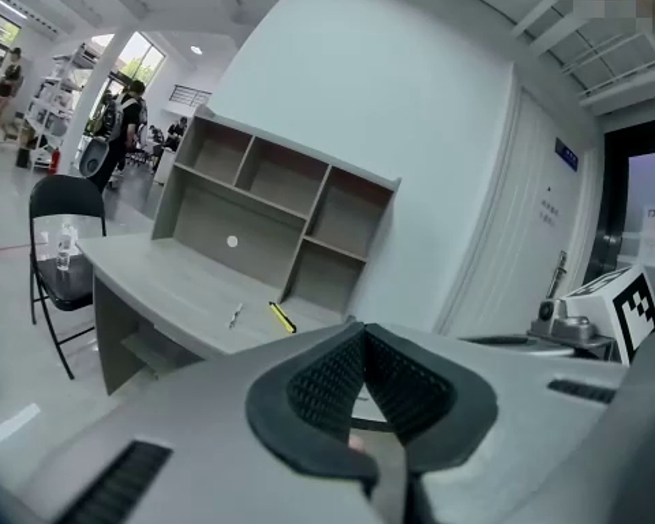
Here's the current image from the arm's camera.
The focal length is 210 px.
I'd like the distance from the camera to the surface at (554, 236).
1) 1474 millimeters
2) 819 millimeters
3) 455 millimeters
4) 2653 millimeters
2) 819 millimeters
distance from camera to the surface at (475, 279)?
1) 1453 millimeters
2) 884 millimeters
2) 884 millimeters
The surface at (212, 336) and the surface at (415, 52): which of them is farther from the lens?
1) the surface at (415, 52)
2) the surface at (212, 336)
1) the surface at (415, 52)
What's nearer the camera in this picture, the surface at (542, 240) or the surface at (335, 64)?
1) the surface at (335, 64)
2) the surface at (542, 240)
1) the surface at (335, 64)
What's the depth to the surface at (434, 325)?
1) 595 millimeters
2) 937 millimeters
2) 937 millimeters
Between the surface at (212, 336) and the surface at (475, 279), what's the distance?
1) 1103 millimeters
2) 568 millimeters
1) 1103 millimeters
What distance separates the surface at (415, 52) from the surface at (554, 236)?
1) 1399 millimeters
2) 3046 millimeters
1) 1399 millimeters
